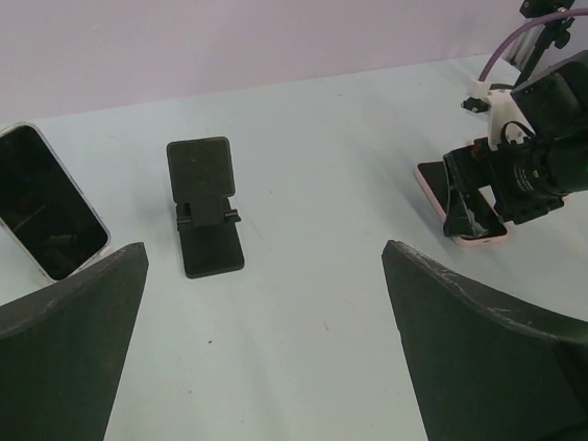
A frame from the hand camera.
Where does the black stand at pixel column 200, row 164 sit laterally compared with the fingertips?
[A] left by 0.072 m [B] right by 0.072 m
A
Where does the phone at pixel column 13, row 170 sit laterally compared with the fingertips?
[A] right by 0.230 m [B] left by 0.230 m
B
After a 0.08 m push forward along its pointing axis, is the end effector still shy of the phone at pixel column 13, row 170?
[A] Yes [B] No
A
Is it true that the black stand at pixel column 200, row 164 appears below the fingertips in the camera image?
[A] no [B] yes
A
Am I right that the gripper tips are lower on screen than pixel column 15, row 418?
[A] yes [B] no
B
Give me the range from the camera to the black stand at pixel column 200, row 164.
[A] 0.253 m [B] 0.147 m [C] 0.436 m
C
